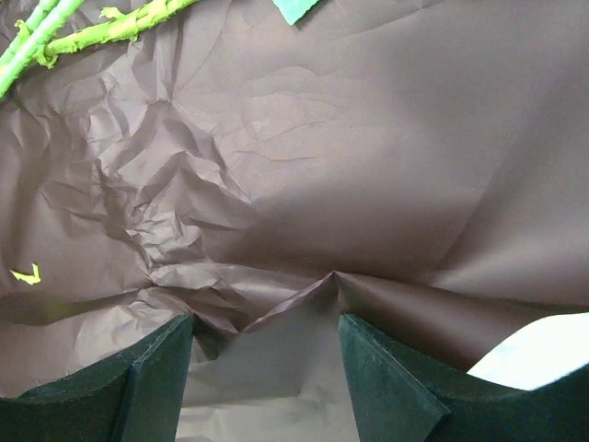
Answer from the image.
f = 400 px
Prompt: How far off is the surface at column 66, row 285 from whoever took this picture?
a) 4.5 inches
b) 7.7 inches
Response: b

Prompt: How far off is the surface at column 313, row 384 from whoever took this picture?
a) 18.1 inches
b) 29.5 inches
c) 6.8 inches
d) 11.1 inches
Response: c

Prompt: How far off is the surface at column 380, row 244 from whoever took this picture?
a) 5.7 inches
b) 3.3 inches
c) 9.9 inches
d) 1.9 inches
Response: a

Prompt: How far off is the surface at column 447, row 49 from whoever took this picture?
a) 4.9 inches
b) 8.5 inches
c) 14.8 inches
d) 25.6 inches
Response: a

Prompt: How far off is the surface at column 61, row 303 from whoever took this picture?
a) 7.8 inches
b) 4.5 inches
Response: a

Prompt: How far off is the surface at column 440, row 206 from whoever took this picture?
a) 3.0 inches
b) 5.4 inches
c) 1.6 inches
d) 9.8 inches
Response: b

